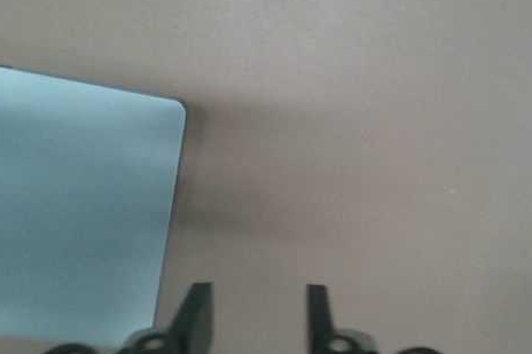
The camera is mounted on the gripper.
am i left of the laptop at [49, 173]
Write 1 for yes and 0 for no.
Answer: 0
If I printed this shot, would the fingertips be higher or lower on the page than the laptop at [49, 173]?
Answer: lower
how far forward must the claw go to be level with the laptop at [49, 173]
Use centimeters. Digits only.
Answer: 16.9
